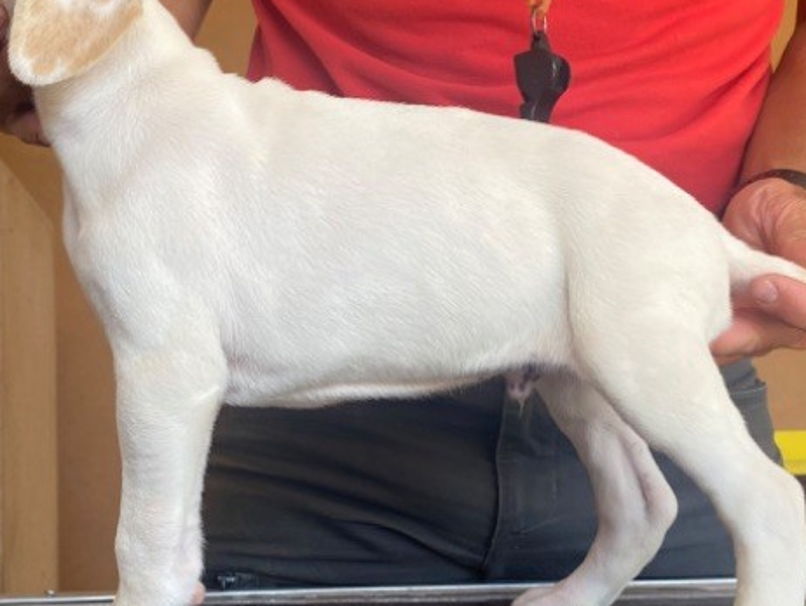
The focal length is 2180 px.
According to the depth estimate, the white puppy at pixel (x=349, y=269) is 42 in from the camera.
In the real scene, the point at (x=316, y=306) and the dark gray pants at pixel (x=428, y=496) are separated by 10 in, point to point.
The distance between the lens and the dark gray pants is 51 in.
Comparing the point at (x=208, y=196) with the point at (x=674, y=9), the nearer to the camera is the point at (x=208, y=196).
